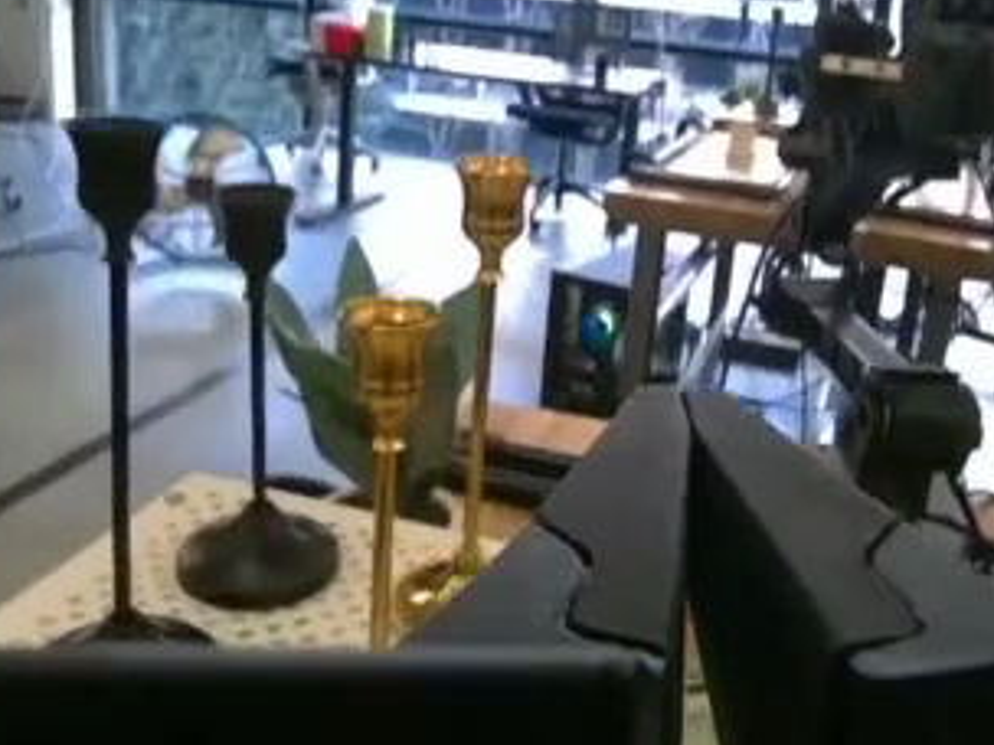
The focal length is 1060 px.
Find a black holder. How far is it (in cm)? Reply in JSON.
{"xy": [259, 560], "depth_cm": 45.0}
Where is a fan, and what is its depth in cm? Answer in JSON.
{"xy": [184, 246], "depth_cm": 428.5}
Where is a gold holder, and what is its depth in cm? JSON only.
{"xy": [390, 318], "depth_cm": 33.3}
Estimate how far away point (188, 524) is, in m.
0.496
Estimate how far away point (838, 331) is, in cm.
85.3
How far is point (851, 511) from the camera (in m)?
0.076
